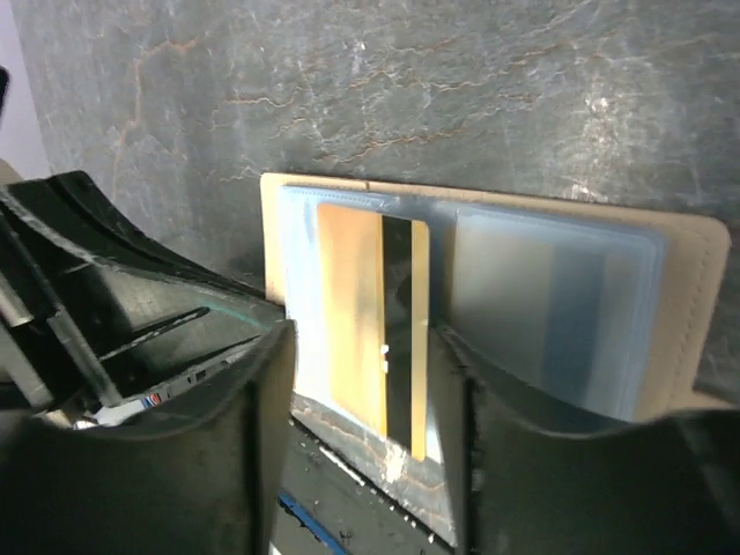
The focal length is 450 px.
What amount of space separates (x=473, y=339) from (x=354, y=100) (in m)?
0.09

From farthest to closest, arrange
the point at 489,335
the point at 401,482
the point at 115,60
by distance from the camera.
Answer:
the point at 115,60 > the point at 401,482 > the point at 489,335

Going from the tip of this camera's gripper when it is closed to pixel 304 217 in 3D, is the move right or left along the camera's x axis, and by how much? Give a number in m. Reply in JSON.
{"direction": "left", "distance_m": 0.023}

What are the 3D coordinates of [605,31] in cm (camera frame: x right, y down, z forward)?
(5.4, -5.6, 10.2)

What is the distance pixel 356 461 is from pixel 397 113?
15.9 cm

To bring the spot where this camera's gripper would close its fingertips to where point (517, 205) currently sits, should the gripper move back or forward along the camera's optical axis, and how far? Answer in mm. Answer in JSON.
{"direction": "back", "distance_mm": 22}

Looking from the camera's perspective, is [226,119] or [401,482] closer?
[401,482]

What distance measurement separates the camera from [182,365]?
0.678 feet

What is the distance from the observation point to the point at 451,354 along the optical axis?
0.11m

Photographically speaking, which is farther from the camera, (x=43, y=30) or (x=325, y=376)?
(x=43, y=30)

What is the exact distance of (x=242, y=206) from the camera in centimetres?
22.8

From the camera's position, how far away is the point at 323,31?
16.1 cm

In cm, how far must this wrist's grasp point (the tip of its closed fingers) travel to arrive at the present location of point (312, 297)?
4.1

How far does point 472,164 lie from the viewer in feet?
0.44

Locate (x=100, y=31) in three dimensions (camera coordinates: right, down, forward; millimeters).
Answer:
(-178, -164, 297)

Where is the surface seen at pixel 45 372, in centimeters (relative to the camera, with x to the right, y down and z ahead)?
(-13.0, 3.8, 18.1)

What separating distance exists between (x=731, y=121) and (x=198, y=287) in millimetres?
184

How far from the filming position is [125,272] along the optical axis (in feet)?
0.61

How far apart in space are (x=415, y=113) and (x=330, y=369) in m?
0.10

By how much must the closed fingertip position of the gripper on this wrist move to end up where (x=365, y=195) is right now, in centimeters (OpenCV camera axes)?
(0.1, -4.8, 1.6)

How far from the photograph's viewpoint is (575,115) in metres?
0.11

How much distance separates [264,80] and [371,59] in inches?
2.44

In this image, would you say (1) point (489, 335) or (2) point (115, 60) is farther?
(2) point (115, 60)

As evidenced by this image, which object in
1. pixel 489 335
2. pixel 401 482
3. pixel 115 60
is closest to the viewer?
pixel 489 335

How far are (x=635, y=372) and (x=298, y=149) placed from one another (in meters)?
0.14

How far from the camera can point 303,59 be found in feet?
0.56

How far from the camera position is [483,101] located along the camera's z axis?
4.98 inches
